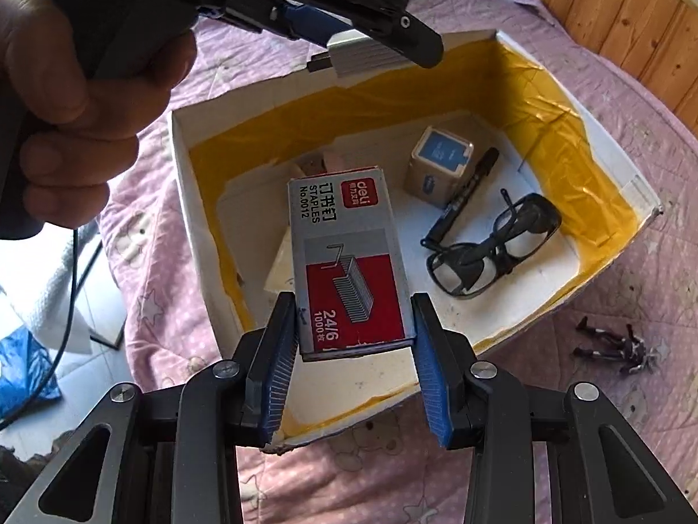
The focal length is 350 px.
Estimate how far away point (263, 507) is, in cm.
18.2
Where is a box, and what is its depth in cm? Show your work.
Location: (349, 272)
Endpoints: (293, 272), (401, 256)
Size in the image = sqrt((401 - 293)^2 + (272 - 256)^2) = 109 px
Real size: about 3.6 cm
Depth = focal length * real size / size in the image = 350 * 3.6 / 109 = 11.6 cm
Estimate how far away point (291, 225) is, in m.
0.124
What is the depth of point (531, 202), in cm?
29.9
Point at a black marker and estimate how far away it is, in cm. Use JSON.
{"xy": [490, 158], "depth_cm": 34.2}
